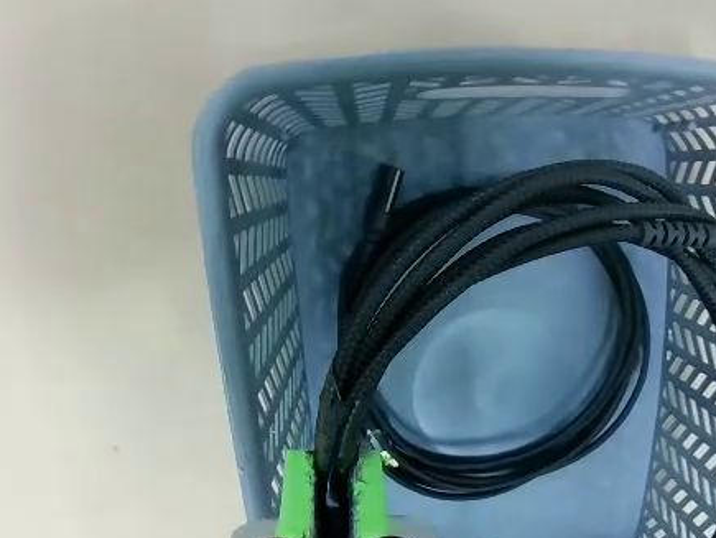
Q1. For this image, determine the depth of pixel (x=682, y=473). In cm, please.
A1. 28.1

Q2. Distance, pixel (x=55, y=403) to pixel (x=50, y=494)? In cm, please.
A2. 6.8

Q3. So how far is pixel (x=341, y=453) from pixel (x=339, y=295)? In cm, please.
A3. 16.3

